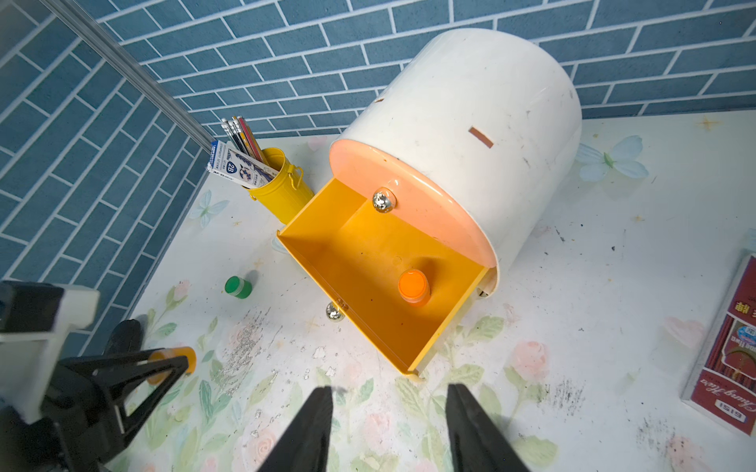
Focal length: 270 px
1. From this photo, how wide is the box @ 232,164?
The box @ 232,164: about 4.8 centimetres.
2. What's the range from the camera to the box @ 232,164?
It's about 43.1 centimetres away.
